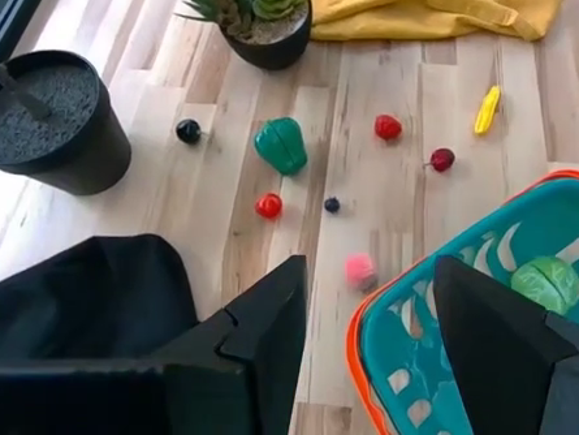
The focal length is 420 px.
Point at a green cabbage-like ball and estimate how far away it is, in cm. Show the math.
Pixel: (547, 279)
Endpoints: (522, 266), (577, 297)
Span in the image = √((577 − 522)² + (297 − 266)²) = 63 px
Actual span ≈ 4.8 cm
Distance from the camera = focal length × actual span ÷ span in the image = 420 × 4.8 ÷ 63 = 32.0 cm
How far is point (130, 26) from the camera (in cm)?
52.7
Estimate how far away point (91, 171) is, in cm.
39.0
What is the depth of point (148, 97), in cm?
48.0
